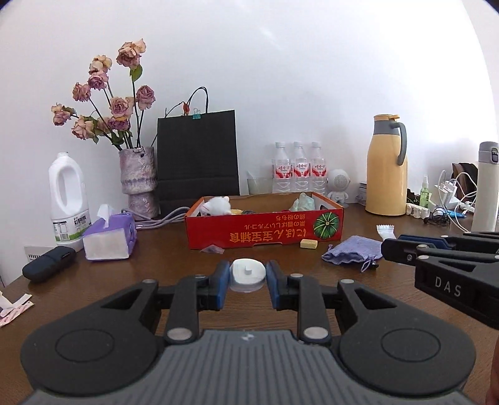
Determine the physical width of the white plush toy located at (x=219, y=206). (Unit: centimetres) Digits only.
3.7
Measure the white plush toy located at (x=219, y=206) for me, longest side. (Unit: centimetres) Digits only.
5.9
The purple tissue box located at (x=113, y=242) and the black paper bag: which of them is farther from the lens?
black paper bag
